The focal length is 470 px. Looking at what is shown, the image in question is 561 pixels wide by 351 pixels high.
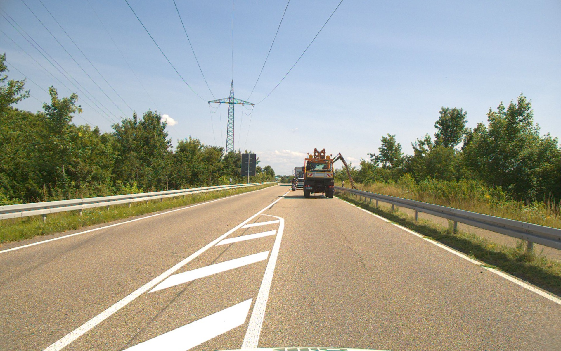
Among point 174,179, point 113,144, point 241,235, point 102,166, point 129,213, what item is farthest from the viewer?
point 174,179

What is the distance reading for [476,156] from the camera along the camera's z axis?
3072 centimetres

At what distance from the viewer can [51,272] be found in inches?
293

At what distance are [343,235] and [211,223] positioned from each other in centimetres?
507

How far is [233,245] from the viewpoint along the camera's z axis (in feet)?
34.2

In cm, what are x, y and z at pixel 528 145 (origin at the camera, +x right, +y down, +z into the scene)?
(1420, -149, 2753)

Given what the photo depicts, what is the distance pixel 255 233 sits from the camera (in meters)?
12.7

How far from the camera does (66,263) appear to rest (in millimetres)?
8088

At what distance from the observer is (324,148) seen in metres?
38.8

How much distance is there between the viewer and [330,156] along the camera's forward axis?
127 feet

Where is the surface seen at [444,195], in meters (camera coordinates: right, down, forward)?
(9.10, 1.22, 26.92)

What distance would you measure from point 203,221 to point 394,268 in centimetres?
925

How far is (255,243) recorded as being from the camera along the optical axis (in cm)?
1082

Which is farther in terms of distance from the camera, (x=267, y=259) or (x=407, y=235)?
(x=407, y=235)

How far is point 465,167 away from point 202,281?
28.5 m

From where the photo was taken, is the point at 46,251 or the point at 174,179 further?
the point at 174,179

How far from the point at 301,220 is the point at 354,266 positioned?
8.60 m

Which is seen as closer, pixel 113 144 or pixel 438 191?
pixel 438 191

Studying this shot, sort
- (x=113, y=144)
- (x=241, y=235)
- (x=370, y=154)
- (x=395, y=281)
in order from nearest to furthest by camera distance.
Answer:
(x=395, y=281)
(x=241, y=235)
(x=113, y=144)
(x=370, y=154)

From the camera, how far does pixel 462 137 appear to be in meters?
55.4

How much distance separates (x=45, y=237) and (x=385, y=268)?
329 inches

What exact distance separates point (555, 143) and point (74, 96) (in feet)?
87.0

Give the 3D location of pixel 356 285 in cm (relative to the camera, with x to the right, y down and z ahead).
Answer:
(103, 154, 678)
